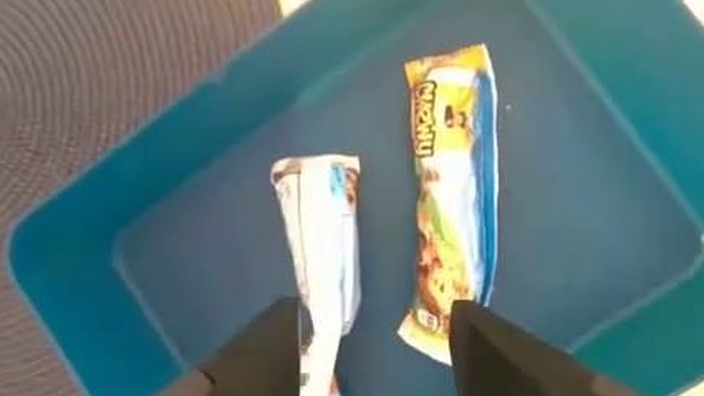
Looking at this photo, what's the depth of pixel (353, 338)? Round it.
about 25 centimeters

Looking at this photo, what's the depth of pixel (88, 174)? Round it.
about 20 centimeters

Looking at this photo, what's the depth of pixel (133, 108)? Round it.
about 27 centimeters

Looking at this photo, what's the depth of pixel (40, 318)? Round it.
about 19 centimeters

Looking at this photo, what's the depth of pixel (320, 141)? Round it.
about 26 centimeters

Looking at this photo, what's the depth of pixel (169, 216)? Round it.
about 26 centimeters

